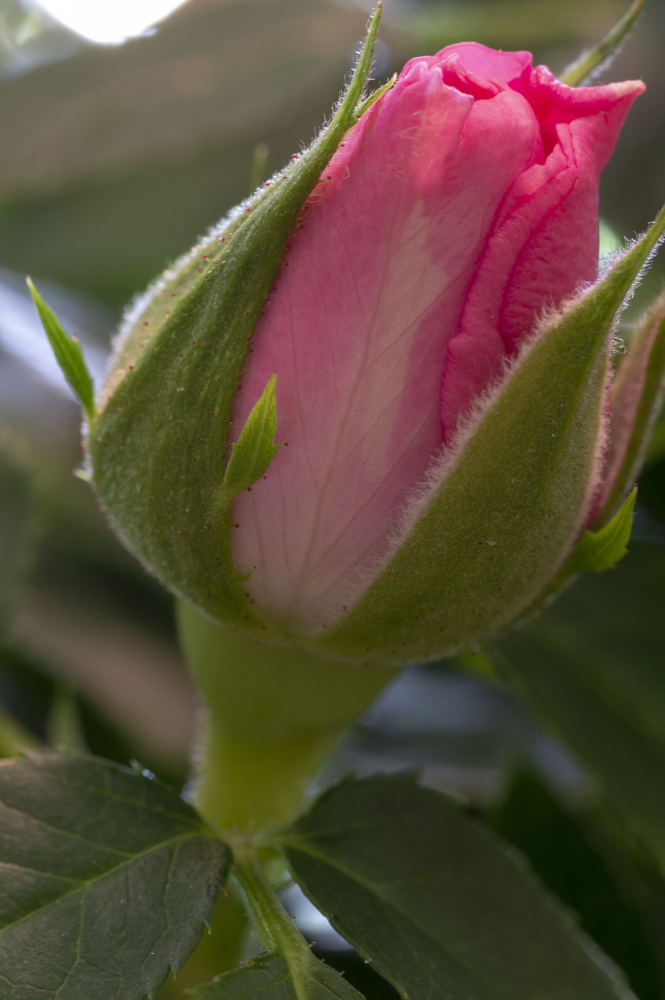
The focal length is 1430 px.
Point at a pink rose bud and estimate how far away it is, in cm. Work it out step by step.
Pixel: (413, 303)
Edges: (261, 607), (529, 55)
Apparent size = √((529 - 261)² + (607 - 55)²) = 614 px
Actual size ≈ 2.3 cm
Distance from the camera = focal length · actual size / apparent size = 1430 · 2.3 / 614 = 5.4 cm
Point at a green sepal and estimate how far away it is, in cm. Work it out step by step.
Pixel: (199, 384)
Edges: (144, 564), (379, 4)
Apparent size = √((379 - 144)² + (564 - 4)²) = 607 px
Actual size ≈ 2.4 cm
Distance from the camera = focal length · actual size / apparent size = 1430 · 2.4 / 607 = 5.7 cm
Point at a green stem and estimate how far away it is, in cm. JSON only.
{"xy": [266, 720], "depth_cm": 6.8}
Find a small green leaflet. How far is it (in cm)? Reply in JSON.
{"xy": [66, 354], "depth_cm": 6.1}
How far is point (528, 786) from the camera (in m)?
0.084
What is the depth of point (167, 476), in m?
0.057
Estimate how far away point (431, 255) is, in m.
0.054
